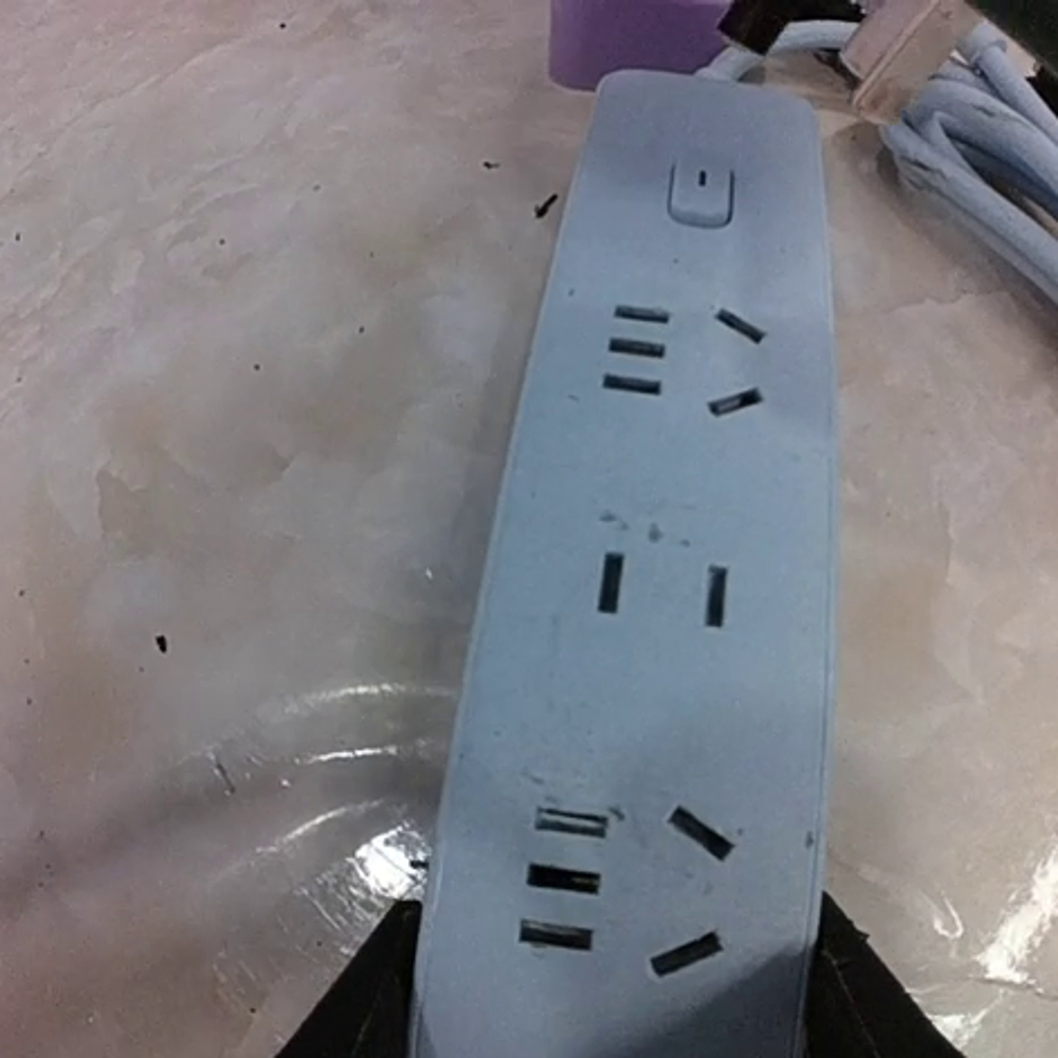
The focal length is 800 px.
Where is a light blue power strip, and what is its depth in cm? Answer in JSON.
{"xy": [627, 874], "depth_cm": 8.0}
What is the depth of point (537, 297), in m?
0.148
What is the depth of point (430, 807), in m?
0.109
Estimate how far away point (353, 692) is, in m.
0.115
